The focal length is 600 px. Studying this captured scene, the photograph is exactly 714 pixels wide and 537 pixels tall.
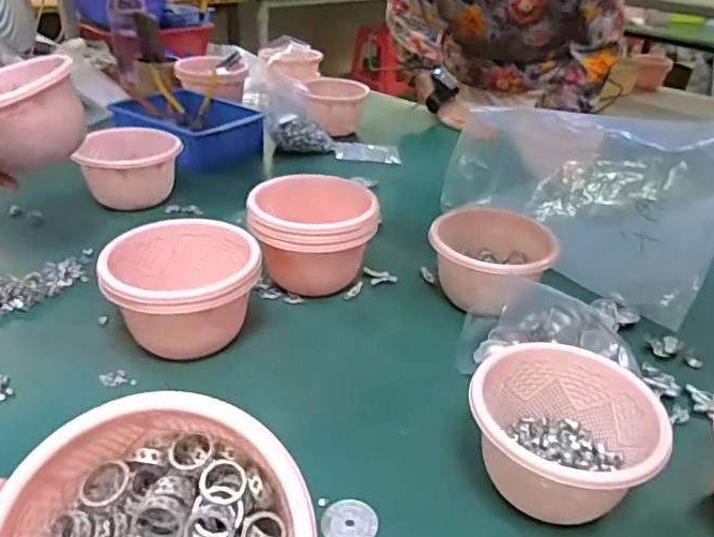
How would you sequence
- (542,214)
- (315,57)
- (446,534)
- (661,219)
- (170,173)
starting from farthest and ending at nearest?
(315,57) > (170,173) > (542,214) > (661,219) > (446,534)

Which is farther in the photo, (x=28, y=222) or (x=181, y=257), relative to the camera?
(x=28, y=222)

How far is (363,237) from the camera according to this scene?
68.9cm

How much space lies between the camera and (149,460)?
1.099 ft

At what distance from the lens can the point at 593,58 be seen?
3.989 ft

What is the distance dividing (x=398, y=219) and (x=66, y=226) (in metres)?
0.48

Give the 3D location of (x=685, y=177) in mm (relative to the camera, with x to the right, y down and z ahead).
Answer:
(407, -113, 718)

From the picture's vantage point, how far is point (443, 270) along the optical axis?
707mm

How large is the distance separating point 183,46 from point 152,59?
9.95 inches

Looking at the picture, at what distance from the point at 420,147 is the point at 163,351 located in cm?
75.1

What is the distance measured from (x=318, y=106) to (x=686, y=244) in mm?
720

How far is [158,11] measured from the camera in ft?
4.93

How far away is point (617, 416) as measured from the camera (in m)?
0.49

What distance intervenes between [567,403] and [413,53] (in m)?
0.96

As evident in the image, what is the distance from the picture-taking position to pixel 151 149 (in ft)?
2.96

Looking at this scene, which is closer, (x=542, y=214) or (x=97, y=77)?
(x=542, y=214)

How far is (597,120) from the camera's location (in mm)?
789

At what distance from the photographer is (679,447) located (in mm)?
535

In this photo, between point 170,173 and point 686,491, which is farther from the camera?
point 170,173

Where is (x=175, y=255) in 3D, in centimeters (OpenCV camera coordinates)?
(-19.6, -1.4, 65.8)

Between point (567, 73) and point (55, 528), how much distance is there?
49.30 inches

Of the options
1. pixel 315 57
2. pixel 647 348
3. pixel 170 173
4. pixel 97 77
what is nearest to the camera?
pixel 647 348

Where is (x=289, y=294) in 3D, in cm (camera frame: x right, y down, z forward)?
(-7.9, 3.0, 71.8)
